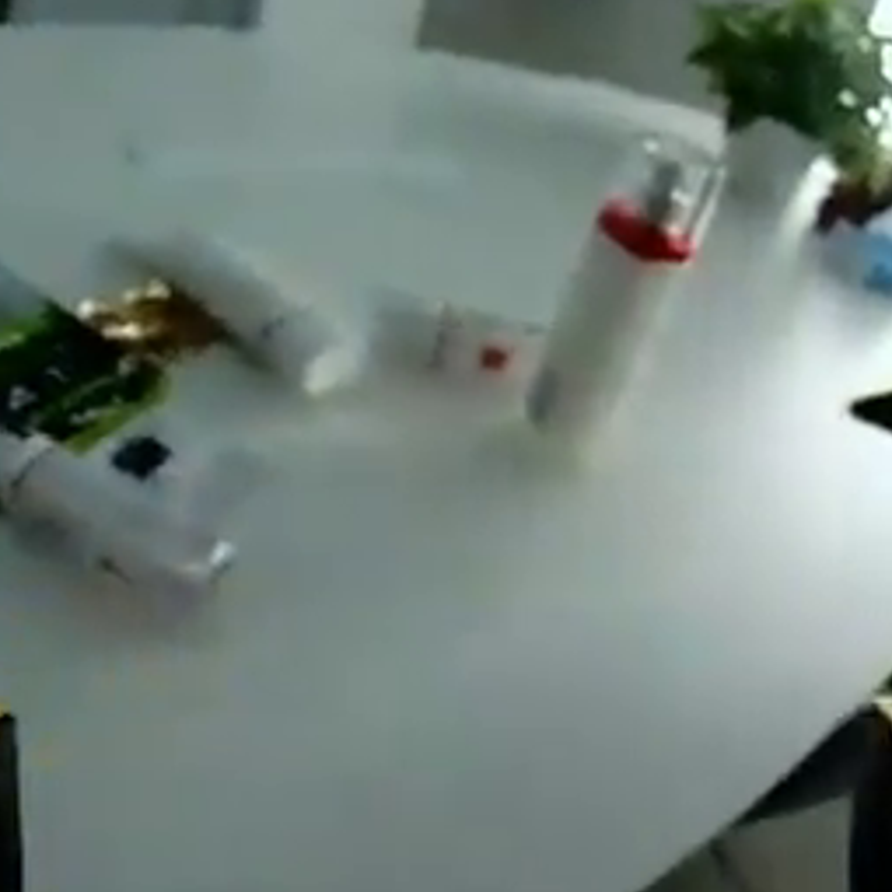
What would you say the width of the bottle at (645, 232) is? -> ~1.8 inches
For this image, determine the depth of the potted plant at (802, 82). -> ~33.9 inches
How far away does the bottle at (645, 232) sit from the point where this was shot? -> ~11.9 inches
